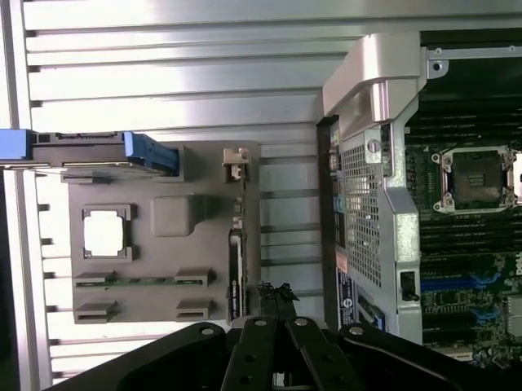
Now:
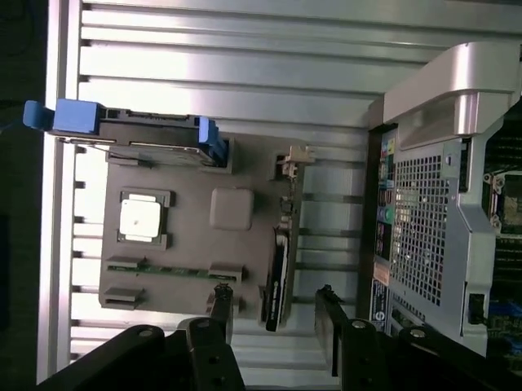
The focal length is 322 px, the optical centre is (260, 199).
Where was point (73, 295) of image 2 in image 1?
[49, 315]
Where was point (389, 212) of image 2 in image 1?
[341, 201]
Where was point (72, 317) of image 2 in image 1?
[50, 336]
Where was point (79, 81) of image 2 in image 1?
[31, 106]
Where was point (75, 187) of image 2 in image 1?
[39, 210]
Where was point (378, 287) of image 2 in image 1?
[342, 276]
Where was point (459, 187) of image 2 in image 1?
[384, 172]
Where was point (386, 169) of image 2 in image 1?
[335, 159]
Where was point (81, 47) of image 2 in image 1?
[29, 74]
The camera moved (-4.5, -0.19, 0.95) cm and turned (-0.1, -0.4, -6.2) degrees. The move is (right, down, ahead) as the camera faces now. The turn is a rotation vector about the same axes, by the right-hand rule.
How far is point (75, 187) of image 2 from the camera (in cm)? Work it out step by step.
In image 1: (39, 210)
Lens distortion: small
With the camera's turn undone = (39, 210) rotated by (0.1, 0.4, 6.2) degrees = (42, 186)
Shift in x = 42 - 75 = -33 px
Pixels from centre = 42 - 260 = -218 px
Depth = (focal length * move right - pixels from centre * move ahead) / shift = (322 * (-4.5) - (-218) * 0.95) / (-33) = (-1449 - (-207.1)) / (-33) = -1241.9 / (-33) = 37.6 cm
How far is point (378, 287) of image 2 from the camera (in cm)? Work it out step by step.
In image 1: (342, 276)
Lens distortion: small
With the camera's turn undone = (342, 276) rotated by (0.1, 0.4, 6.2) degrees = (336, 284)
Shift in x = 336 - 378 = -42 px
Pixels from centre = 336 - 260 = 76 px
Depth = (focal length * move right - pixels from centre * move ahead) / shift = (322 * (-4.5) - 76 * 0.95) / (-42) = (-1449 - 72.2) / (-42) = -1521.2 / (-42) = 36.2 cm
